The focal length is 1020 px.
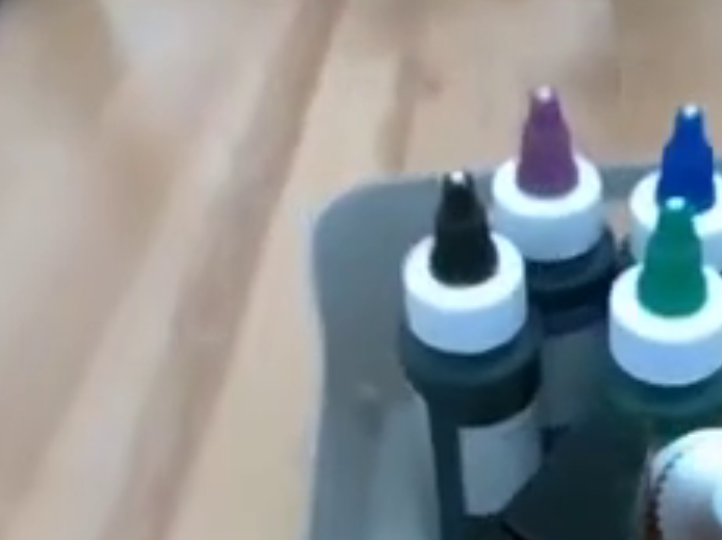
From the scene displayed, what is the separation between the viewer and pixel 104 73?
527 millimetres

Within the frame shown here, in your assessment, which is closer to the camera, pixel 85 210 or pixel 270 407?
pixel 270 407

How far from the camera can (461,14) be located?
531mm

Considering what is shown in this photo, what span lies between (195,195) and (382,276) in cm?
17.2

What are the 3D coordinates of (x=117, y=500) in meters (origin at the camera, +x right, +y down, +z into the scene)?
(-0.068, 0.068, 0.326)

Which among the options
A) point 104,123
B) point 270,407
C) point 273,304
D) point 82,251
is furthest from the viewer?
point 104,123

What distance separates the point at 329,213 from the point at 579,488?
20.5cm

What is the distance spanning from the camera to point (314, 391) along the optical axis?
1.133 ft

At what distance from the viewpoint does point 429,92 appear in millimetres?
476

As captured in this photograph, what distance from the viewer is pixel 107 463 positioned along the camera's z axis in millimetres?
337

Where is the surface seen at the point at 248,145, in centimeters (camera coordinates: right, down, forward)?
(-4.5, -5.4, 46.3)

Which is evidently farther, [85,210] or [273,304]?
[85,210]

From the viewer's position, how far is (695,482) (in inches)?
3.34

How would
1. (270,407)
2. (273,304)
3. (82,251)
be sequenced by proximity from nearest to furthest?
(270,407)
(273,304)
(82,251)

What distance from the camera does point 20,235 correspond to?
43.3cm

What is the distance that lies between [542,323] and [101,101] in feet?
1.047

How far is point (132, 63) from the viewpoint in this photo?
52.9 centimetres

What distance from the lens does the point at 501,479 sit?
0.253m

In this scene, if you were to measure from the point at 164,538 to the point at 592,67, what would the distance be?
11.38 inches

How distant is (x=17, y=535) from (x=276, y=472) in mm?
72

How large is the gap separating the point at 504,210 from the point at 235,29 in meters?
0.335

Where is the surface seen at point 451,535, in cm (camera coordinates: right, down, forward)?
(2.5, 7.1, 27.5)

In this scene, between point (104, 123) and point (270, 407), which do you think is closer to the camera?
point (270, 407)
